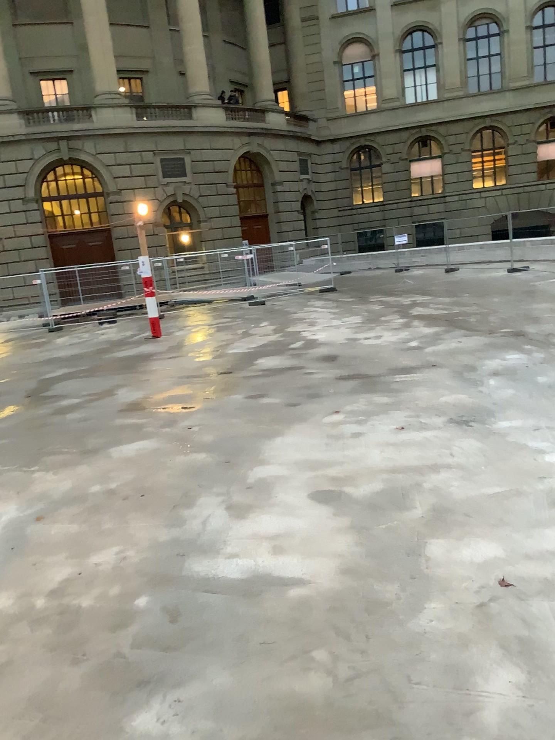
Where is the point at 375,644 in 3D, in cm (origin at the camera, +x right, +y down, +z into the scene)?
(46, 129, 281)

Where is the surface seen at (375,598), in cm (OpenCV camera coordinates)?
(51, 121, 313)

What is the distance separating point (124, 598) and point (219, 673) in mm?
896

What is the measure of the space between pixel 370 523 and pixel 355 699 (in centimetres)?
144

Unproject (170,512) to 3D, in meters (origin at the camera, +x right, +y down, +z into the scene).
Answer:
(-0.76, 1.07, 4.39)

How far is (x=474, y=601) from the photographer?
9.82ft

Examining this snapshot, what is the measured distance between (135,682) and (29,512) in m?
2.27

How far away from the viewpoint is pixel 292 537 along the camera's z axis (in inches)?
151

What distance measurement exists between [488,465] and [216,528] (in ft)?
6.56

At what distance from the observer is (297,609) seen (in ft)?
10.3

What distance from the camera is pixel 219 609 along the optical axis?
3205 mm

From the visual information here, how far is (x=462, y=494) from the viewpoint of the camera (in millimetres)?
4074

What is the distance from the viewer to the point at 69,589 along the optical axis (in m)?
3.56

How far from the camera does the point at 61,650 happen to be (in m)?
3.04

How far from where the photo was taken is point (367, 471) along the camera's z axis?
463 centimetres

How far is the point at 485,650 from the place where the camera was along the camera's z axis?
2680 millimetres
